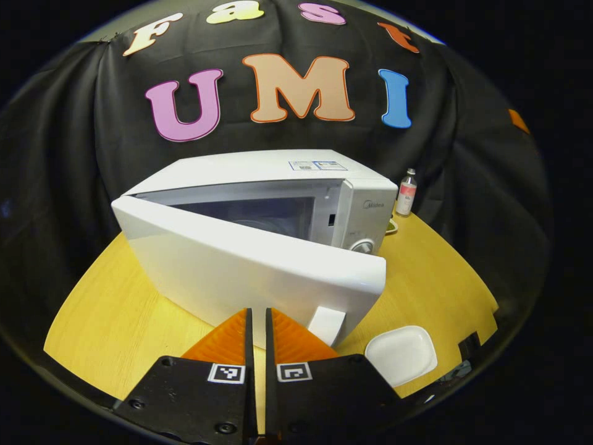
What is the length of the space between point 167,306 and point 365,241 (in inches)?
15.11

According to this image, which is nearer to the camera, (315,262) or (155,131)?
(315,262)

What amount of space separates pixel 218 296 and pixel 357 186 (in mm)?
216

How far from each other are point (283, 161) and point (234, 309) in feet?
0.866

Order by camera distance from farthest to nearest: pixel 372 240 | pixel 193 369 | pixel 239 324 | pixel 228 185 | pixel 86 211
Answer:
pixel 86 211 → pixel 372 240 → pixel 228 185 → pixel 239 324 → pixel 193 369

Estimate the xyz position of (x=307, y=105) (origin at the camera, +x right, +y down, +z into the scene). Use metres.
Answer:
(0.056, -0.425, 0.536)

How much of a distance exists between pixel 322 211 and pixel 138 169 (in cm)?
73.0

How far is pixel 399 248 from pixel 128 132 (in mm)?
1011

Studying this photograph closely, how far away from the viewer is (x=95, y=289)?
26.9cm

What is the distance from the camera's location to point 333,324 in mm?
118

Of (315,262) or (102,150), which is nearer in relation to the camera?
(315,262)

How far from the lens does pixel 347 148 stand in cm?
62.7

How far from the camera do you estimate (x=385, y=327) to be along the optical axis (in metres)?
0.280

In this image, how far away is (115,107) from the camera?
386 millimetres

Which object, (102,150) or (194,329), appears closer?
(194,329)

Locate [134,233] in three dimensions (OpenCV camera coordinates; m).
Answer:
(-0.211, 0.017, 0.195)

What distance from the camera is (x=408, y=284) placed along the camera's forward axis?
372 millimetres

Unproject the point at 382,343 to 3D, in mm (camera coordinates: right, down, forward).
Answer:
(155, 220, 246)

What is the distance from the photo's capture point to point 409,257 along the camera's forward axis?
0.452m

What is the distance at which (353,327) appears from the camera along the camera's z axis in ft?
0.442

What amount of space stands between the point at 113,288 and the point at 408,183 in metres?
0.914

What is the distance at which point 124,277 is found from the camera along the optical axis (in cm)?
33.4

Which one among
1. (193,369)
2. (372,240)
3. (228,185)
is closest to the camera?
(193,369)
